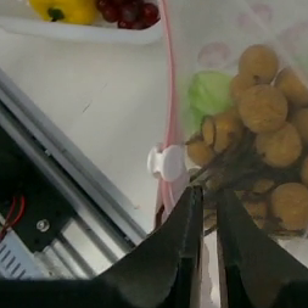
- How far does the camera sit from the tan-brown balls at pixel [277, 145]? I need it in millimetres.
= 240
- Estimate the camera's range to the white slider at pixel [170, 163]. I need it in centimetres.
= 20.1
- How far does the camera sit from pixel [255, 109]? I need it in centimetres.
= 24.8
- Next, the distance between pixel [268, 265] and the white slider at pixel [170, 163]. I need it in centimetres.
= 11.7
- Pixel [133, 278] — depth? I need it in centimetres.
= 8.1
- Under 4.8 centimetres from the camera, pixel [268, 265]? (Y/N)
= N
